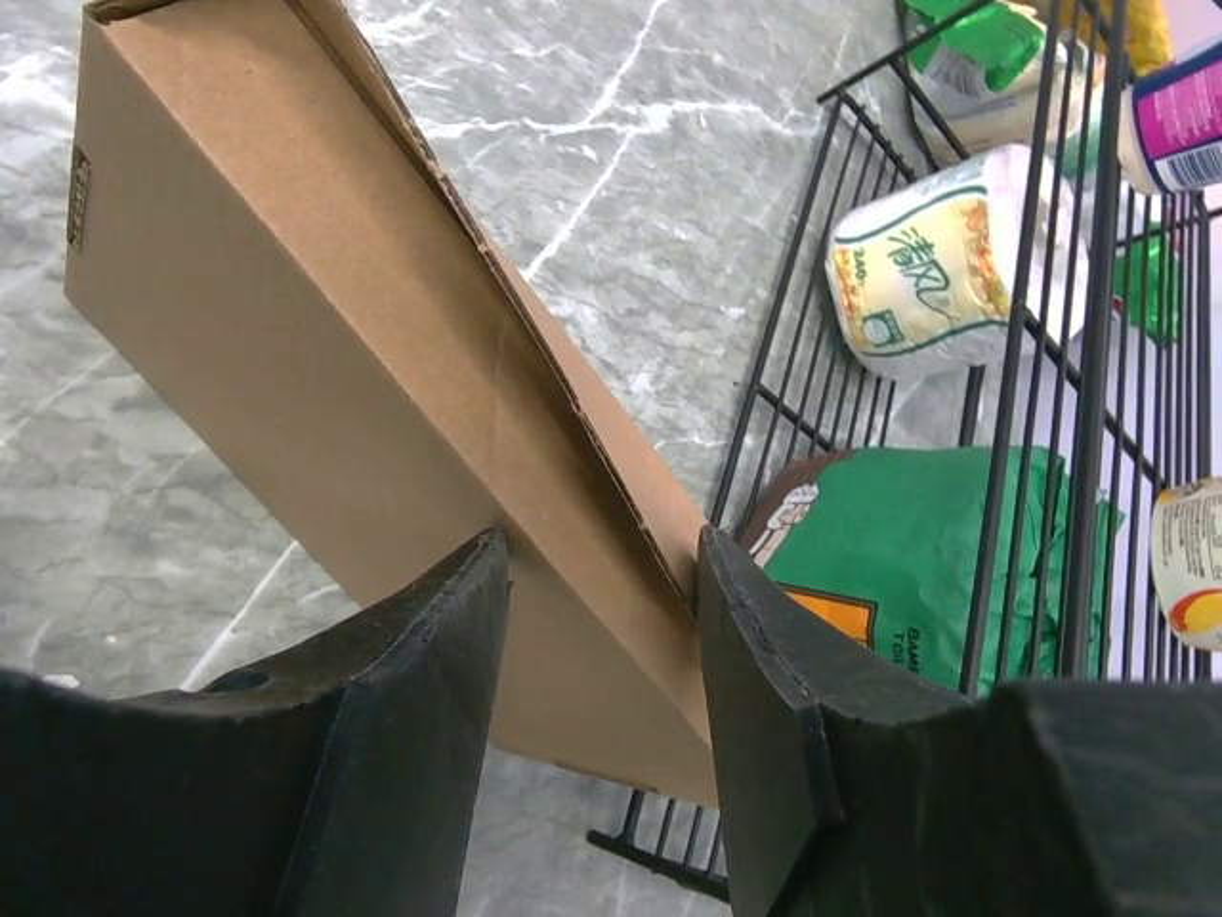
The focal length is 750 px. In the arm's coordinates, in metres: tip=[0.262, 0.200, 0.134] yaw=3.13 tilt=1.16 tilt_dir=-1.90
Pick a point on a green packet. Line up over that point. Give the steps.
Green packet: pixel (867, 533)
Going straight down, the gripper lands at: (598, 547)
Offset right in the image ≈ 0.151 m
Offset up in the image ≈ 0.013 m
Image right, in the arm's axes = (cos(yaw), sin(yaw)) = (cos(3.13), sin(3.13)) = (-1.000, 0.012)
Image up, in the arm's axes = (-sin(yaw), cos(yaw)) = (-0.012, -1.000)
Move = offset right · image right + offset up · image up = 0.151 · (-1.000, 0.012) + 0.013 · (-0.012, -1.000) = (-0.151, -0.011) m
Goal = tip + move = (0.262, 0.200) + (-0.151, -0.011) = (0.111, 0.189) m
Distance to move = √((-0.151)² + (-0.011)²) = 0.151 m
Lined up before the move (within 0.02 m)? 0.151 ≥ 0.02, so no
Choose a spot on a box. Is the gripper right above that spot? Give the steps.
Box: pixel (277, 253)
Going straight down, the gripper lands at: (598, 547)
Offset right in the image ≈ -0.063 m
Offset up in the image ≈ 0.046 m
Image right, in the arm's axes = (cos(yaw), sin(yaw)) = (cos(3.13), sin(3.13)) = (-1.000, 0.012)
Image up, in the arm's axes = (-sin(yaw), cos(yaw)) = (-0.012, -1.000)
Move = offset right · image right + offset up · image up = -0.063 · (-1.000, 0.012) + 0.046 · (-0.012, -1.000) = (0.062, -0.047) m
Goal = tip + move = (0.262, 0.200) + (0.062, -0.047) = (0.324, 0.153) m
Distance to move = √(0.062² + (-0.047)²) = 0.078 m
Lined up (within 0.02 m)? 0.078 ≥ 0.02, so no
